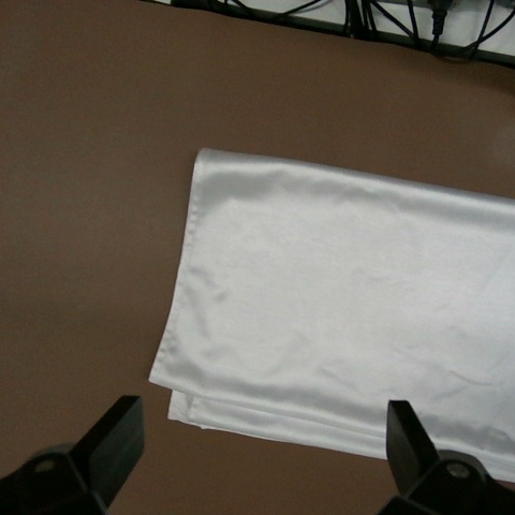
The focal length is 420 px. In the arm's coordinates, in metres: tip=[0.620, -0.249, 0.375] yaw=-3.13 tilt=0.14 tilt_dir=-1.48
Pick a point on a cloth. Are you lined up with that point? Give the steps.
Cloth: pixel (339, 292)
Where the gripper would land: (288, 325)
Error right in the picture ≈ 0.066 m
Error up in the picture ≈ 0.042 m
Picture right, in the arm's axes = (cos(yaw), sin(yaw)) = (cos(-3.13), sin(-3.13)) = (-1.000, -0.012)
Picture up, in the arm's axes = (-sin(yaw), cos(yaw)) = (0.012, -1.000)
Move = error right × picture right + error up × picture up = 0.066 × (-1.000, -0.012) + 0.042 × (0.012, -1.000) = (-0.065, -0.043) m
Goal = tip + move = (0.620, -0.249) + (-0.065, -0.043) = (0.555, -0.292) m
Length of the move = √((-0.065)² + (-0.043)²) = 0.078 m
Lined up (within 0.02 m)? 0.078 ≥ 0.02, so no
